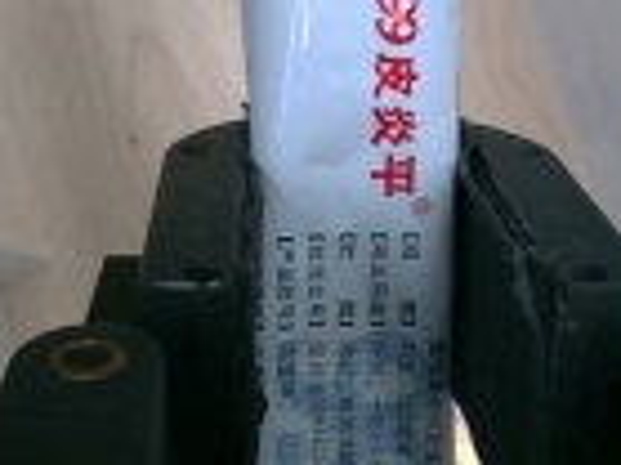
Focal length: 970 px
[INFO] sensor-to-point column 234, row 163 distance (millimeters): 93
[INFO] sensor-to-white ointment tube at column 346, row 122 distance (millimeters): 89
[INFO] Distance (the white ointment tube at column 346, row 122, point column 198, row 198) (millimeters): 15
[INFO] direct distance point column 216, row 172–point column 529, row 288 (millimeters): 31
